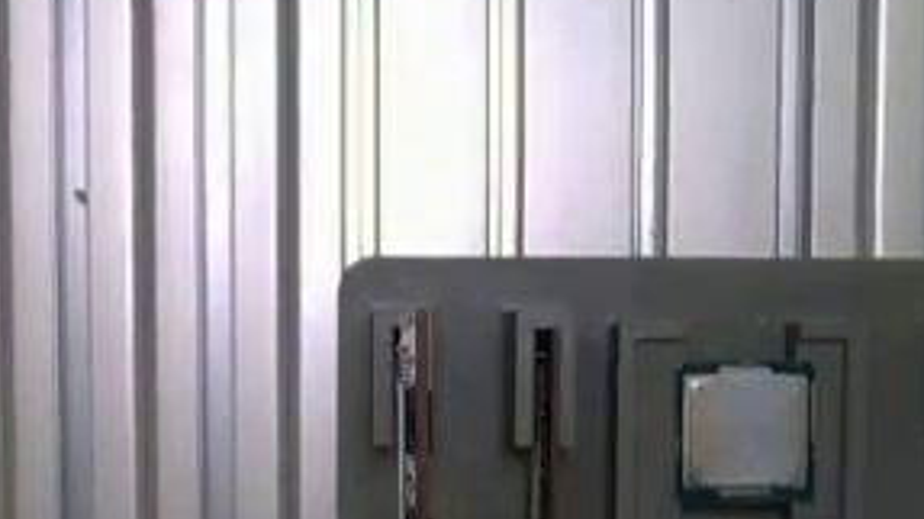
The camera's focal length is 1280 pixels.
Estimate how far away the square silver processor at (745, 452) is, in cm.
32.9
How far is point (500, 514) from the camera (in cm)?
34.1
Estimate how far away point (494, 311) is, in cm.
33.8
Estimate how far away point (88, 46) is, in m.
0.344
